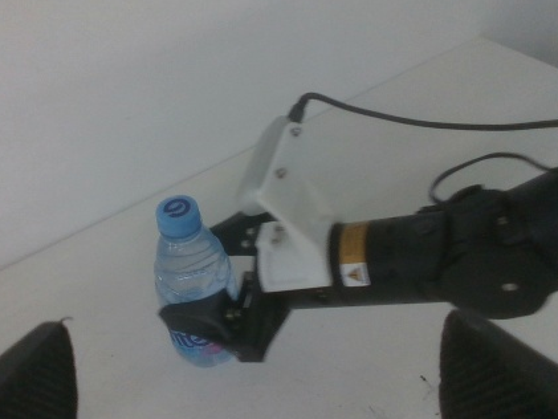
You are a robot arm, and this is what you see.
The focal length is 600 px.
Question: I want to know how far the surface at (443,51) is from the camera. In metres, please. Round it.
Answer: It's about 0.88 metres away.

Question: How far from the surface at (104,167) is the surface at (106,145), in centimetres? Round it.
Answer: Just about 3 centimetres.

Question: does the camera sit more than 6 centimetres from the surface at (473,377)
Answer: yes

